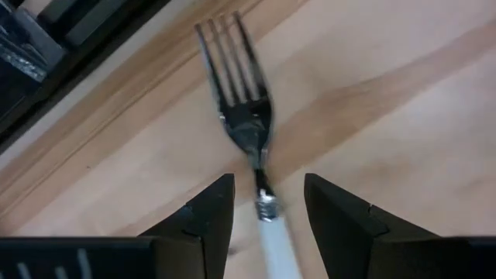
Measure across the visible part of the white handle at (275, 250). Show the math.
Real span ≈ 1.3 cm
Opposite edges: (264, 253), (291, 247)
Span in the image = √((291 − 264)² + (253 − 247)²) = 28 px
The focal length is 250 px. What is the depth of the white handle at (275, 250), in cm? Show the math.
Distance = focal length × real span ÷ span in the image = 250 × 1.3 ÷ 28 = 11.6 cm
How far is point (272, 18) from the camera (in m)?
0.102
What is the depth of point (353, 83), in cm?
10.3
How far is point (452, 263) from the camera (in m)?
0.039
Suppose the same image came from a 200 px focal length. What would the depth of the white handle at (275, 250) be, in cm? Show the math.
Distance = focal length × real span ÷ span in the image = 200 × 1.3 ÷ 28 = 9.3 cm
